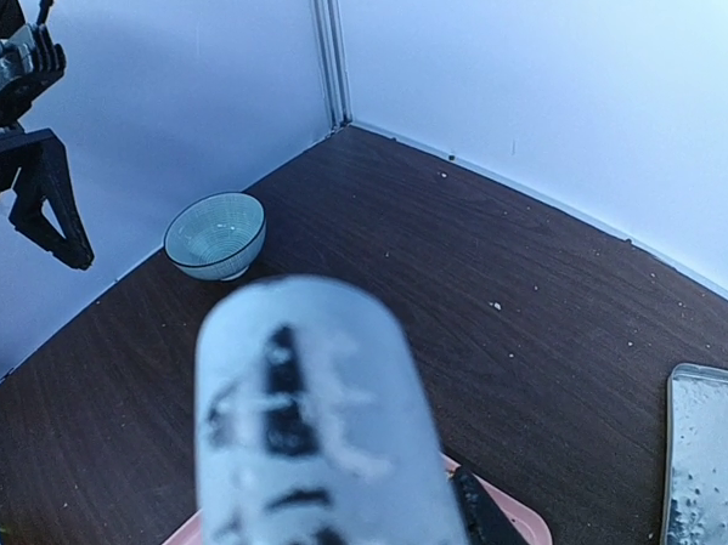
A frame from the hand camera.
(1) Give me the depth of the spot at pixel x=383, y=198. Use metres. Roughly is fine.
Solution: 0.50 m
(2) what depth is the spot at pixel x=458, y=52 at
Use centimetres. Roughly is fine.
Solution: 46 cm
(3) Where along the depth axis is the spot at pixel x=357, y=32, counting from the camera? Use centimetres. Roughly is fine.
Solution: 54 cm
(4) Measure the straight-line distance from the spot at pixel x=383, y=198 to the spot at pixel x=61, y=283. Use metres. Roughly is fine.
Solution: 0.43 m
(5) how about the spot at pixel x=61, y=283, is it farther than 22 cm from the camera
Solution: Yes
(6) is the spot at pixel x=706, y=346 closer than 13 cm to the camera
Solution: No
